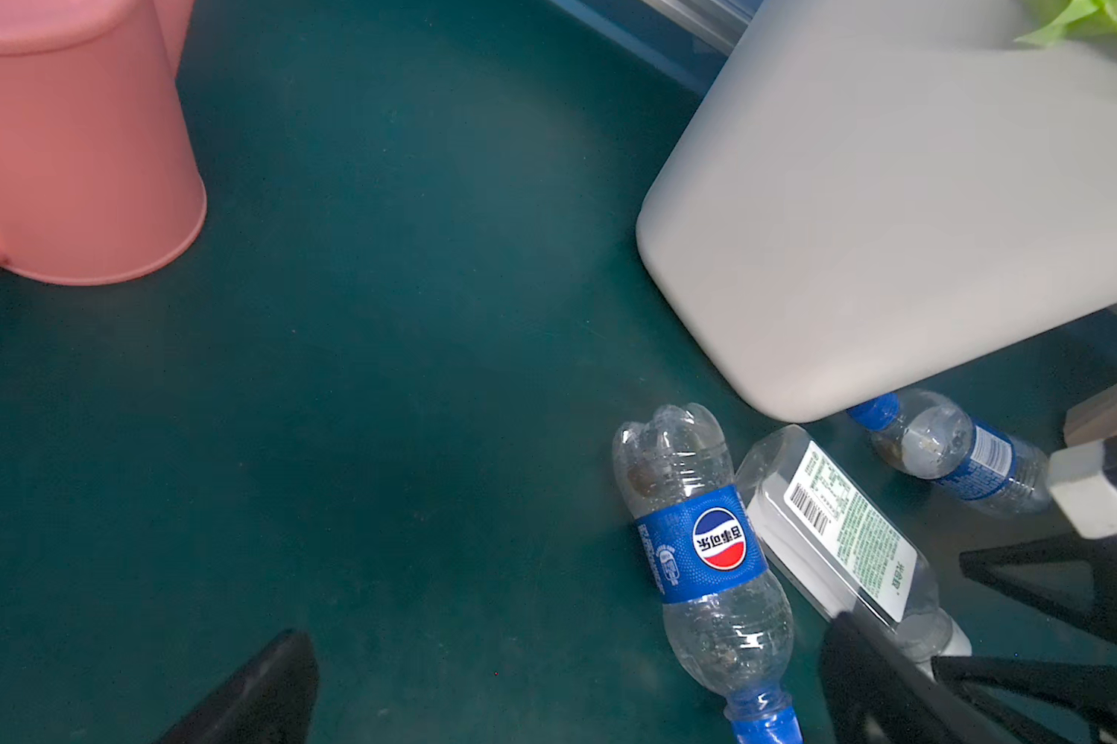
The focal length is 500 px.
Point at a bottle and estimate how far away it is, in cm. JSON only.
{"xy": [726, 602], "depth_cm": 23.8}
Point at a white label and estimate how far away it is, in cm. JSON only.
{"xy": [826, 500], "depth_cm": 29.3}
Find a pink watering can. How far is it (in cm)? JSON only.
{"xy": [21, 4], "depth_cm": 14.8}
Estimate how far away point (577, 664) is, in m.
0.243
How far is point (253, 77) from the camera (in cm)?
30.7
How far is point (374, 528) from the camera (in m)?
0.232
